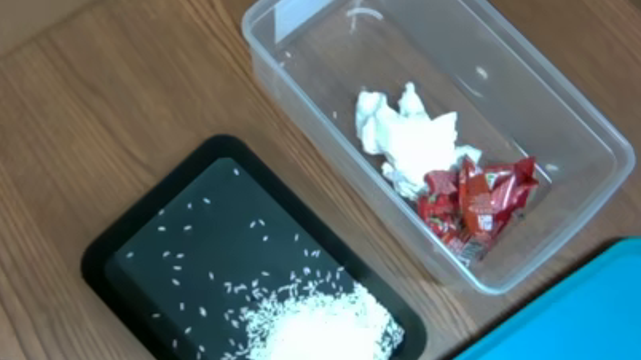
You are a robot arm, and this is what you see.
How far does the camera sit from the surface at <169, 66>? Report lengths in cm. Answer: Seen from the camera, the surface at <169, 66> lies at a depth of 53.3 centimetres.
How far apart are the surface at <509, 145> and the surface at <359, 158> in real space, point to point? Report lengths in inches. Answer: The segment joining the surface at <509, 145> and the surface at <359, 158> has a length of 8.0 inches.
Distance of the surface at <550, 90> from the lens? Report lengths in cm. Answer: Looking through the camera, the surface at <550, 90> is about 47.2 centimetres away.
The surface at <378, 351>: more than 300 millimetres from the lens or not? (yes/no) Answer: yes
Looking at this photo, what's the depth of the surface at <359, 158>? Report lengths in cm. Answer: The surface at <359, 158> appears at a camera distance of 42.9 centimetres.
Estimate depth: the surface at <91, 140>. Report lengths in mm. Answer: The depth of the surface at <91, 140> is 500 millimetres.
